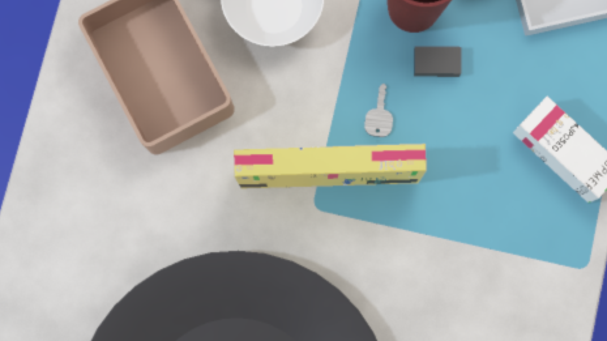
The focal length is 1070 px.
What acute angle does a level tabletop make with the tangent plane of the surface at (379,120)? 0 deg.
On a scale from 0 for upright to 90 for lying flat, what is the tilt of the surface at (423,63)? 90 deg.
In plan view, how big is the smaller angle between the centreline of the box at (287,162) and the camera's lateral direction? 2 deg.
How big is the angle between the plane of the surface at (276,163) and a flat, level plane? 0 deg.
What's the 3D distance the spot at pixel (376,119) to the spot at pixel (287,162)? 11.5 cm.
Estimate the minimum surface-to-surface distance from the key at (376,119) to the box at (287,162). 2.0 cm.
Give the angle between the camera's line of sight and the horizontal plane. 82 deg.
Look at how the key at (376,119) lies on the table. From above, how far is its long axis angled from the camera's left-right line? 82 deg.
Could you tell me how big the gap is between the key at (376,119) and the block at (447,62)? 2.6 cm.
